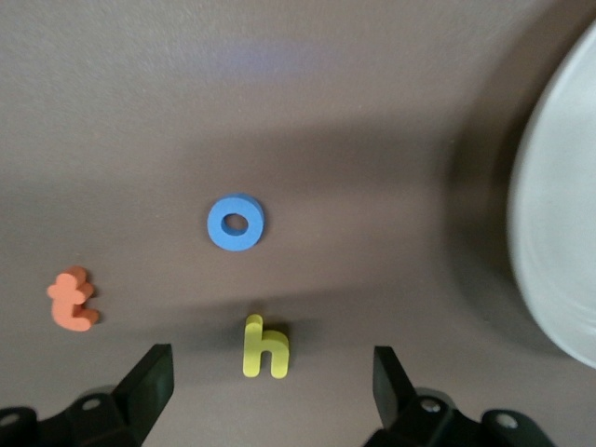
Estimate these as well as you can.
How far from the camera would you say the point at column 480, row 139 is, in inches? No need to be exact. 6 in
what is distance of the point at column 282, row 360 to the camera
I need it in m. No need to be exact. 0.18 m
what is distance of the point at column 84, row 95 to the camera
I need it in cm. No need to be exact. 15 cm
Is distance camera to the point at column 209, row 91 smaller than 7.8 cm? nope
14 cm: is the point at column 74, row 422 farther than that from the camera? nope
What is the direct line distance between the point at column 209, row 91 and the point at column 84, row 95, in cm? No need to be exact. 5 cm
